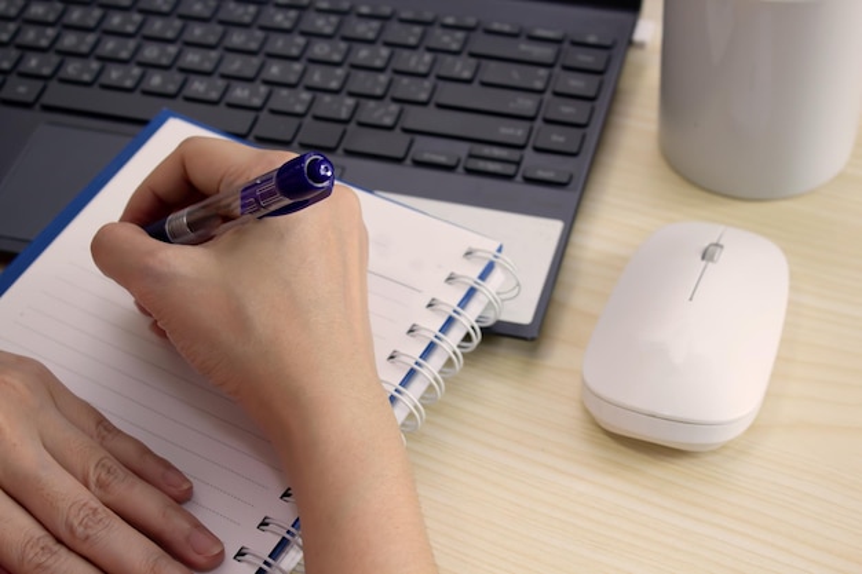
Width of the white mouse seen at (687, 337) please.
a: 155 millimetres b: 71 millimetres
b: 71 millimetres

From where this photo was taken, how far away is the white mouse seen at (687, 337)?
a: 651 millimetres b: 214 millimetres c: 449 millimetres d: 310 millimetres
a: 651 millimetres

